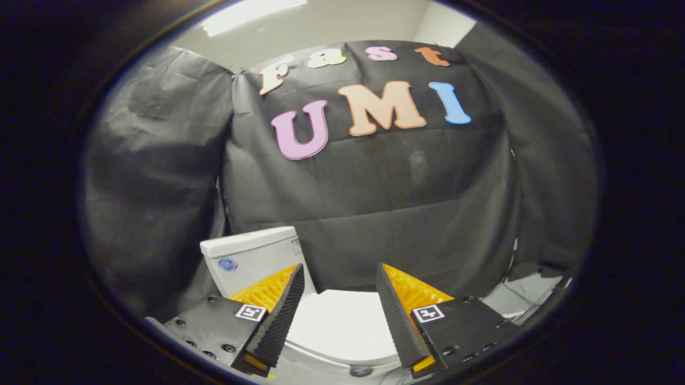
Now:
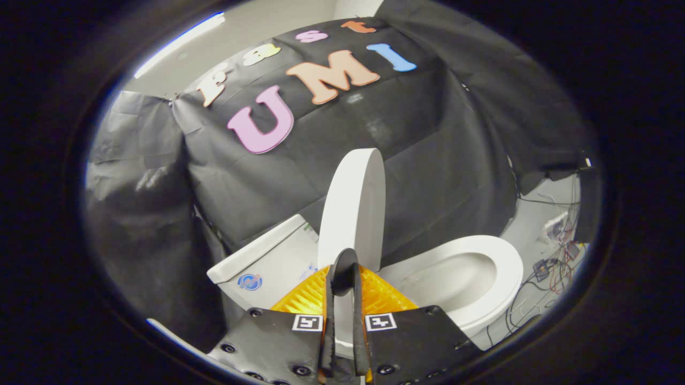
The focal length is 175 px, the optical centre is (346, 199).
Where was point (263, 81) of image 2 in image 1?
[316, 90]
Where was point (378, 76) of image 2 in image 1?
[424, 122]
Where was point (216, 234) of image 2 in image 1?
[224, 208]
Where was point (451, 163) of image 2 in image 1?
[452, 232]
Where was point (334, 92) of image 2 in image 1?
[373, 127]
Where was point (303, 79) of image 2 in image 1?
[351, 103]
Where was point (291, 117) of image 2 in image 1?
[325, 138]
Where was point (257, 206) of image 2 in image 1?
[266, 202]
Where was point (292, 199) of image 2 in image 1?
[299, 209]
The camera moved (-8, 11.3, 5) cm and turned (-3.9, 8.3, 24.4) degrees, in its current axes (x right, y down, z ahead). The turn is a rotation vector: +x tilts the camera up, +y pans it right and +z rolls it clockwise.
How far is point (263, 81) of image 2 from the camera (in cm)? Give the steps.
Same point in image 1: (316, 90)
Lens distortion: too large to triangulate
Estimated depth ≈ 55.5 cm
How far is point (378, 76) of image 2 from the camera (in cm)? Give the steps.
Same point in image 1: (424, 122)
Lens distortion: too large to triangulate
Estimated depth ≈ 56.5 cm
